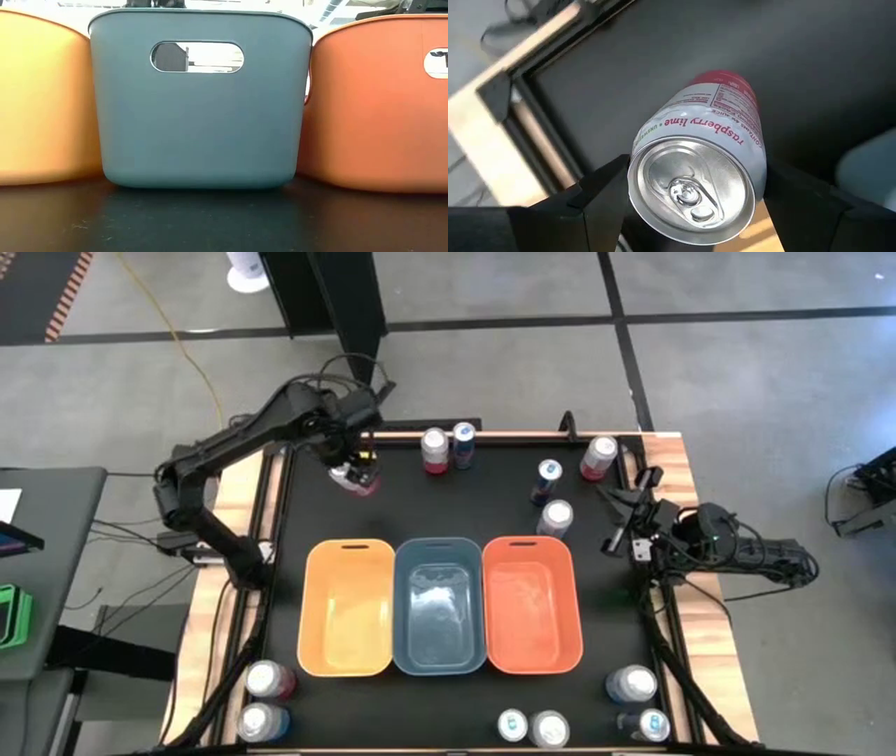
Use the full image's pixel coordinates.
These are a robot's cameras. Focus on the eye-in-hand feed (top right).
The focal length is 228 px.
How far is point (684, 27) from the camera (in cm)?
31.2
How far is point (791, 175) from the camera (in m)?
0.08
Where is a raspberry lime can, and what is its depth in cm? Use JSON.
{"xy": [701, 158], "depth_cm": 9.1}
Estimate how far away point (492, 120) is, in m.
0.37
